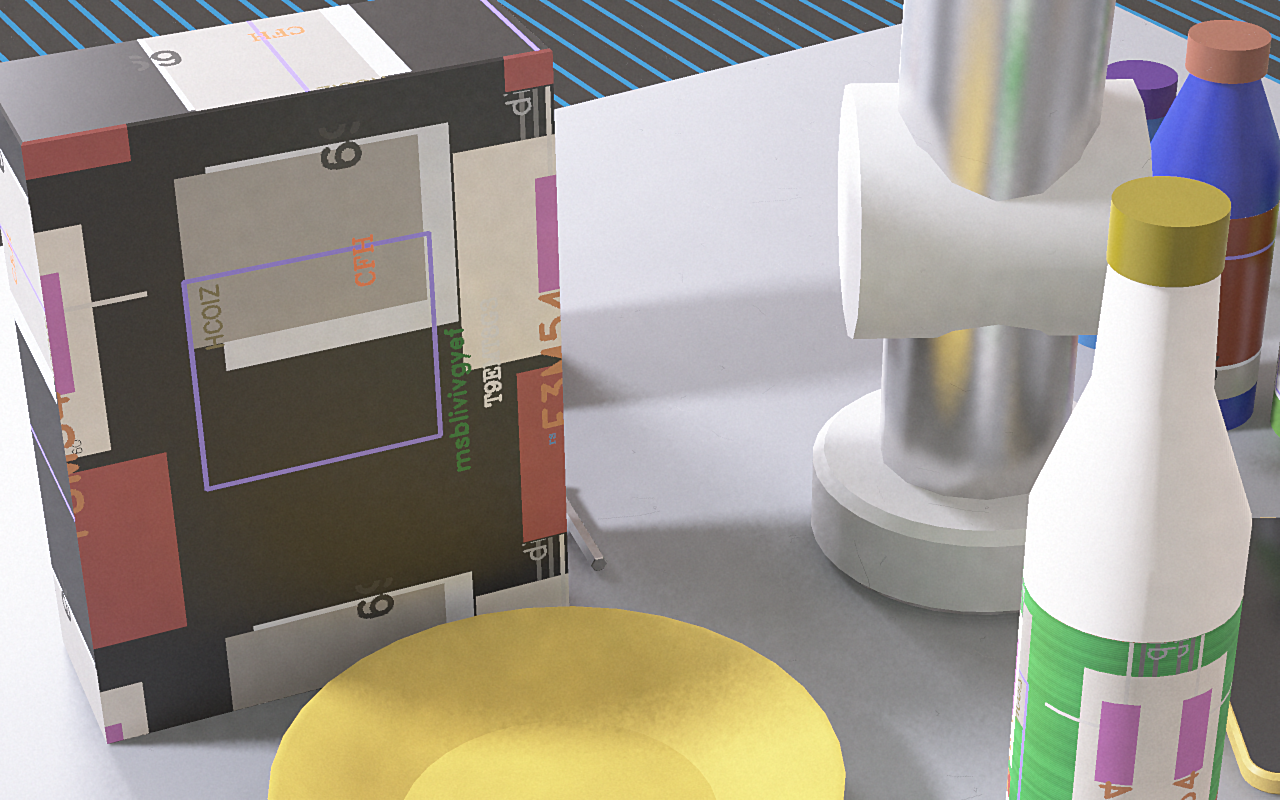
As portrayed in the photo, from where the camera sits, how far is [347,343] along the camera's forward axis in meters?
0.807

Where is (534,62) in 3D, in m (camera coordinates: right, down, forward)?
(-0.032, -0.103, 0.788)

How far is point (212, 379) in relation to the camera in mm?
793

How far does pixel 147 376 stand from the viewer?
78.3 cm

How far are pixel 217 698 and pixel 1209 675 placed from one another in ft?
1.086

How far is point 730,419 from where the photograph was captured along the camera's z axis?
40.04 inches

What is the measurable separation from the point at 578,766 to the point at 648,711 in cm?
3.3

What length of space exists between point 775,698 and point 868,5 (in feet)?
9.545

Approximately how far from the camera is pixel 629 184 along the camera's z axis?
1.206 meters

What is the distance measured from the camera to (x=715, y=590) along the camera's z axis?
2.998 ft

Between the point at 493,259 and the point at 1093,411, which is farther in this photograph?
the point at 493,259

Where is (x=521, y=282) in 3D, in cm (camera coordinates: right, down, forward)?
(-3.8, -3.8, 82.3)

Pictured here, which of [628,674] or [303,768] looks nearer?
[303,768]

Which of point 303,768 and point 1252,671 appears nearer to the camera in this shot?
point 303,768

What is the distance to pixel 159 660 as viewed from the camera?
83.3cm

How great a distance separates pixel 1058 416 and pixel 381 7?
0.274 m

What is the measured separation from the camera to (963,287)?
2.778 feet
